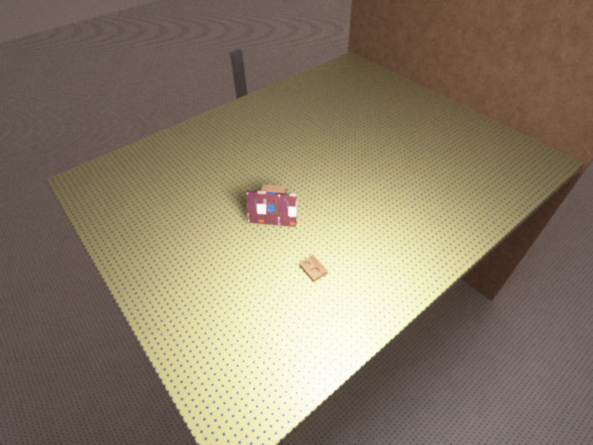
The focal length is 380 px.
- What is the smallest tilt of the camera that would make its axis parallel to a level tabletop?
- 48 deg.
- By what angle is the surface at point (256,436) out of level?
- 0 deg.
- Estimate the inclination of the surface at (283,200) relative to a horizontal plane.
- 72 deg.
